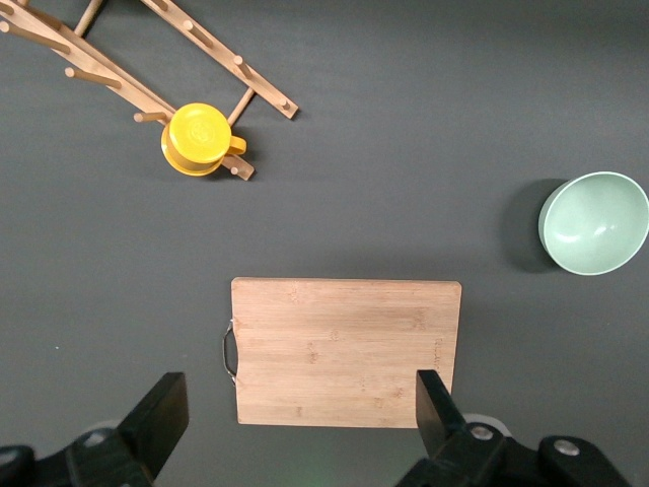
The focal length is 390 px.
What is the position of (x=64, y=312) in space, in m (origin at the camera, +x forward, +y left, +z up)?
(0.593, 0.401, -0.099)

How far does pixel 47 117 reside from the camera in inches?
20.89

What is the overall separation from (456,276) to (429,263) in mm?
45

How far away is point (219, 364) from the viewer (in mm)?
608

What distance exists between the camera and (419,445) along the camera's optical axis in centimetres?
63.2

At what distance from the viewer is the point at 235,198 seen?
1.808 feet

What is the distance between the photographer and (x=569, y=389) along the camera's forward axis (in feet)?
1.99

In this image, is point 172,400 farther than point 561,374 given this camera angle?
No

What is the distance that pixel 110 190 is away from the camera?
551 mm

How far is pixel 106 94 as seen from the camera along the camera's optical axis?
523 mm

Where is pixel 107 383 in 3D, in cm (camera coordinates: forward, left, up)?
(61.8, 34.8, -21.4)

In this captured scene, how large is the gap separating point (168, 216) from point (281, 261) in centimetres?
17.2

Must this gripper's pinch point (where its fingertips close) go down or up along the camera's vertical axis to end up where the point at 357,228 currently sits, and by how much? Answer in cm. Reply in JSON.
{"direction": "up", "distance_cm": 8.9}

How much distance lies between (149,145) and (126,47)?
12.7 cm

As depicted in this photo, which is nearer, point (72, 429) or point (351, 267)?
point (351, 267)

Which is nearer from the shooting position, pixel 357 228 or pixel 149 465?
pixel 149 465

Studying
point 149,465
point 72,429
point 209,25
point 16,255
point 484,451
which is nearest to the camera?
point 484,451

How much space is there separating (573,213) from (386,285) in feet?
0.90

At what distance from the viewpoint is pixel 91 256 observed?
57.3 cm

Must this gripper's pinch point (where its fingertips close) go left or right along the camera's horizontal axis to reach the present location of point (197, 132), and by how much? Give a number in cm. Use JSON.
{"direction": "left", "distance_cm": 13.3}

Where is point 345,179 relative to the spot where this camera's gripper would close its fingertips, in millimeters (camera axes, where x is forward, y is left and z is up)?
(379, -35, 157)

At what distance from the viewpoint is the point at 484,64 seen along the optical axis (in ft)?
1.67

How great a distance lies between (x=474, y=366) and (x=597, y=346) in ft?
0.62

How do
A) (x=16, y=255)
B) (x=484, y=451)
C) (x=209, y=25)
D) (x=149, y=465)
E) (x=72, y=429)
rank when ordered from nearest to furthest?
(x=484, y=451) < (x=149, y=465) < (x=209, y=25) < (x=16, y=255) < (x=72, y=429)

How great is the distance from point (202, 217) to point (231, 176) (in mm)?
74

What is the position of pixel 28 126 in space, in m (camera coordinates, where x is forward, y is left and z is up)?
(0.533, 0.409, 0.166)

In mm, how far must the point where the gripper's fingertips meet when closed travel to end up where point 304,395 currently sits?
472
